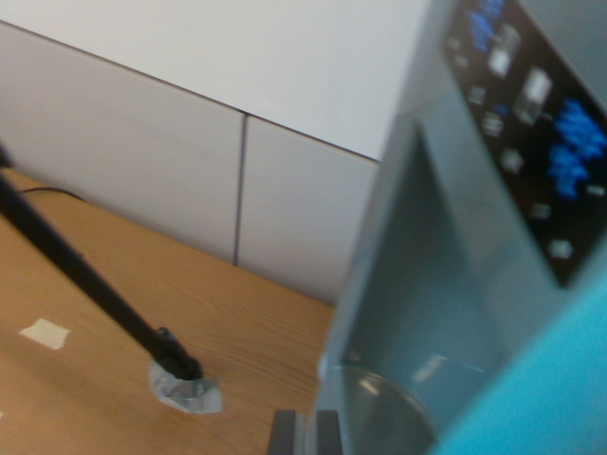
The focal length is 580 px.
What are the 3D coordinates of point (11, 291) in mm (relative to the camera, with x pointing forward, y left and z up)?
(575, 291, -57)

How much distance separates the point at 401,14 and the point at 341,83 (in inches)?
3.02

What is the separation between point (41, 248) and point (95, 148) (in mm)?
327

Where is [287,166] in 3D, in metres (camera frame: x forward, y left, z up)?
(0.553, 0.019, 0.065)

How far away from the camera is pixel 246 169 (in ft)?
1.883

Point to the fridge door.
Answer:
(445, 257)

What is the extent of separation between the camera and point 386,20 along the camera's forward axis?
427 mm

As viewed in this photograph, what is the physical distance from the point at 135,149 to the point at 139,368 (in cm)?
22.6

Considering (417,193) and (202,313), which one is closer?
(417,193)

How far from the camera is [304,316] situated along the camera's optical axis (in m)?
0.619

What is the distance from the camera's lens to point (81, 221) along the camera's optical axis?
0.654 metres

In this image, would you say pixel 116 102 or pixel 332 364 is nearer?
pixel 332 364

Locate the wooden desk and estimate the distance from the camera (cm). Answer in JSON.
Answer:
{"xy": [142, 270], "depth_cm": 61.8}

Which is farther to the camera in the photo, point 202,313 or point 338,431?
point 202,313

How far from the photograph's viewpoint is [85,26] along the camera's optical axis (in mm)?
529

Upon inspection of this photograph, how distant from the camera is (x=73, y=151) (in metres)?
0.646

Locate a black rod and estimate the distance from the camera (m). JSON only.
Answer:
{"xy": [85, 275], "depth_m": 0.369}

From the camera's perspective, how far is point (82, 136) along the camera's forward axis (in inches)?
24.62

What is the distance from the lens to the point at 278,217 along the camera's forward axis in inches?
23.70

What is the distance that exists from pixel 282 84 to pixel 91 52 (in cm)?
19.2
